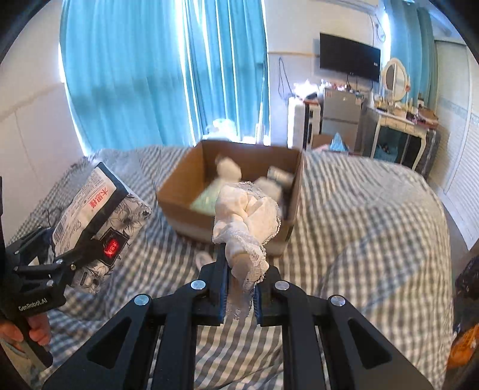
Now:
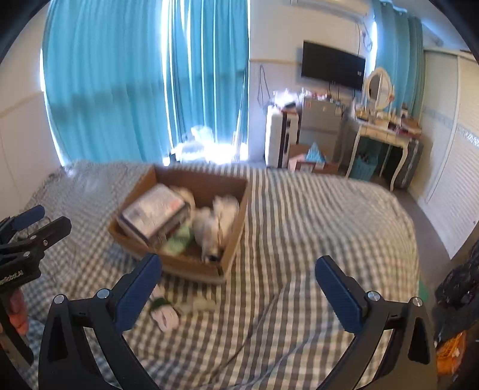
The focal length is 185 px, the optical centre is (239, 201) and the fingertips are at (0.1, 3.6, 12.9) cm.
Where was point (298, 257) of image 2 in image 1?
[350, 226]
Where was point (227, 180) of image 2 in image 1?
[280, 150]
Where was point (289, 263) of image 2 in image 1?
[342, 232]
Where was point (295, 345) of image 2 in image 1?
[360, 308]
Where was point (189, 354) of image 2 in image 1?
[251, 332]
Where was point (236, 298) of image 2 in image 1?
[296, 269]
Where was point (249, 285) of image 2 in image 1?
[307, 256]
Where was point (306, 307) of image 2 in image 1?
[365, 270]
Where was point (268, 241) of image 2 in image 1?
[319, 213]
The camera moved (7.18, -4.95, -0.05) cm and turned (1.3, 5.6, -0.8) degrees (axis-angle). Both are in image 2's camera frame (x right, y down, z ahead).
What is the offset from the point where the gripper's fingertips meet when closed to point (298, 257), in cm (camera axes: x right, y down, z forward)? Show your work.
Same point in image 1: (350, 226)
Lens distortion: too large to triangulate
Depth ≈ 33.2 cm
Right of the camera ≈ 11.4 cm
Down from the camera ≈ 10.8 cm
From the fingertips = (right, down, depth) − fingertips = (11.4, 10.8, 33.2) − (0.1, 3.6, 12.9) = (11.3, 7.2, 20.3) cm
Between the fingers? no
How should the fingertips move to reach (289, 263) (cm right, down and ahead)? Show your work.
Same point in image 1: (342, 232)
Lens distortion: too large to triangulate
Depth ≈ 33.2 cm
Right of the camera ≈ 9.5 cm
Down from the camera ≈ 11.8 cm
From the fingertips = (right, down, depth) − fingertips = (9.5, 11.8, 33.2) − (0.1, 3.6, 12.9) = (9.4, 8.2, 20.3) cm
Between the fingers? no
